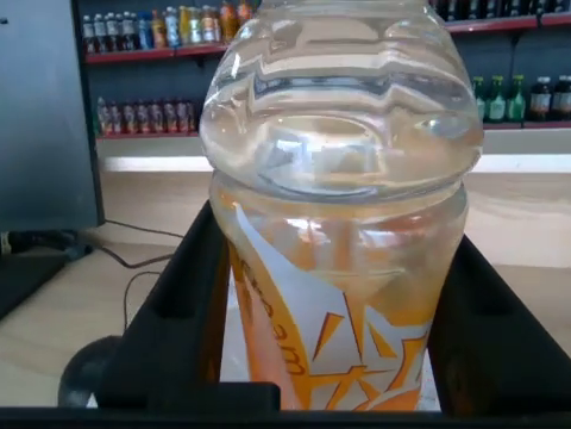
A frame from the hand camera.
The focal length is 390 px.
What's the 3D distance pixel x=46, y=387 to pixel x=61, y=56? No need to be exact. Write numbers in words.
thirty-five centimetres

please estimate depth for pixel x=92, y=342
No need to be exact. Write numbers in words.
thirty-nine centimetres

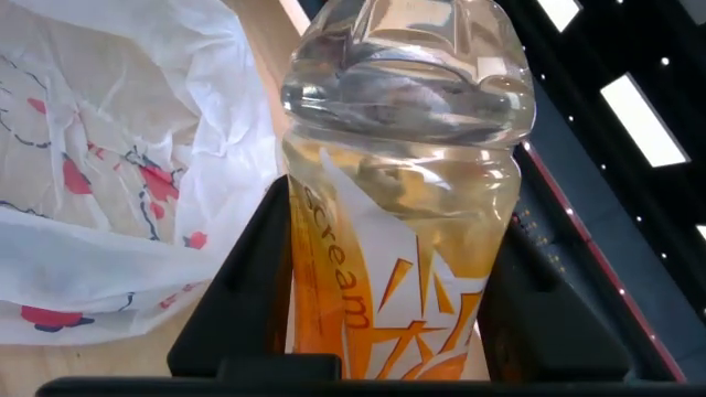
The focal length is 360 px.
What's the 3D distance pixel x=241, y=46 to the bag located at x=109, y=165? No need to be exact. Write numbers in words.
sixteen centimetres

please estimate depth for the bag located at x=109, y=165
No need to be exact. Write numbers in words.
twenty-seven centimetres

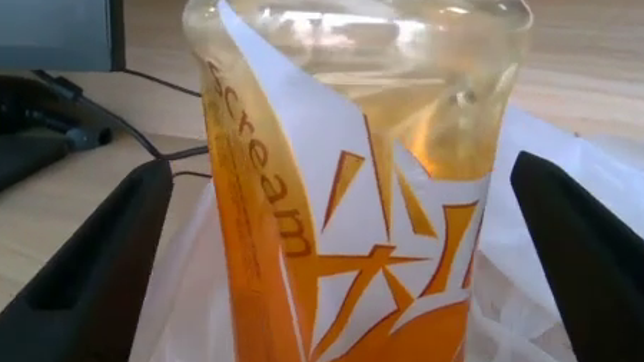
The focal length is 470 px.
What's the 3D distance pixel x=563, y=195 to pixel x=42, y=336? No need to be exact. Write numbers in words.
eleven centimetres

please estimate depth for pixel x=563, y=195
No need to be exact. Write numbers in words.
eleven centimetres

